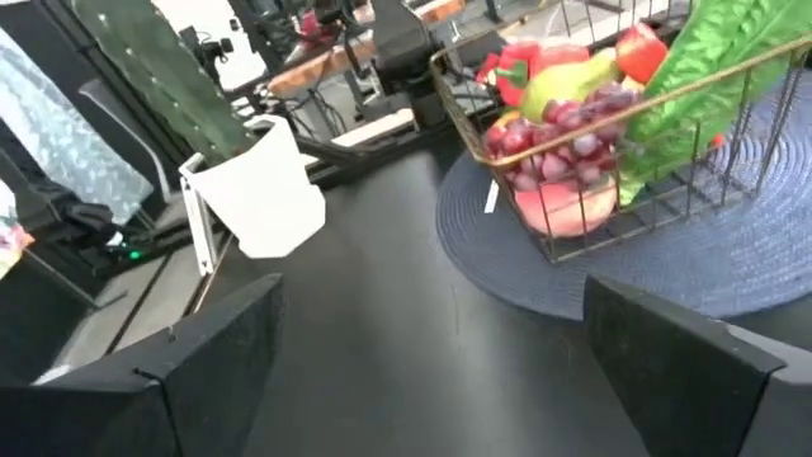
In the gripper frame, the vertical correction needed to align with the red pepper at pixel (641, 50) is 7 centimetres up.
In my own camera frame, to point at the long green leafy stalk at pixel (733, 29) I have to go up.
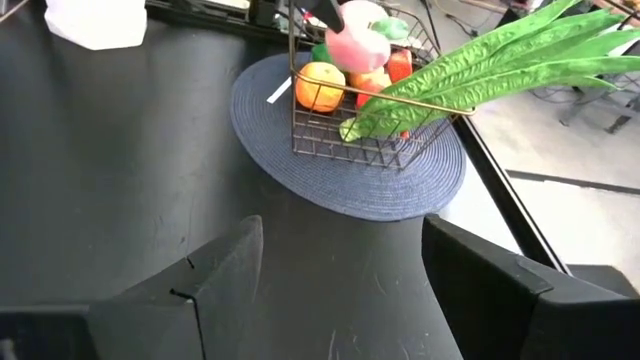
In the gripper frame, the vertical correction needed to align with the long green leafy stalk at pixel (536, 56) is 6 centimetres up.
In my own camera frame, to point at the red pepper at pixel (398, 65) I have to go up.
